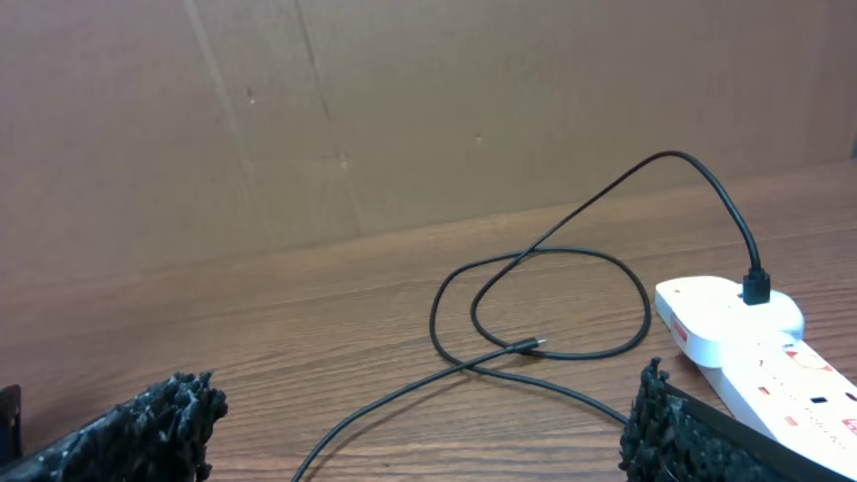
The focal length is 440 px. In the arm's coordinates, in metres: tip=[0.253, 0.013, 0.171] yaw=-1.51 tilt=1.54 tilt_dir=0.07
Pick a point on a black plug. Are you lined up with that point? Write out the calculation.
Black plug: pixel (757, 279)
Spot straight below the gripper: below the picture
Error right in the picture ≈ 0.192 m
Error up in the picture ≈ 0.164 m
Picture right, in the arm's axes = (cos(yaw), sin(yaw)) = (cos(-1.51), sin(-1.51)) = (0.061, -0.998)
Picture up, in the arm's axes = (-sin(yaw), cos(yaw)) = (0.998, 0.061)
Move = error right × picture right + error up × picture up = 0.192 × (0.061, -0.998) + 0.164 × (0.998, 0.061) = (0.175, -0.182) m
New position = tip + move = (0.253, 0.013) + (0.175, -0.182) = (0.428, -0.169) m
Length of the move = √(0.175² + (-0.182)²) = 0.252 m
Lined up (within 0.02 m)? 0.252 ≥ 0.02, so no
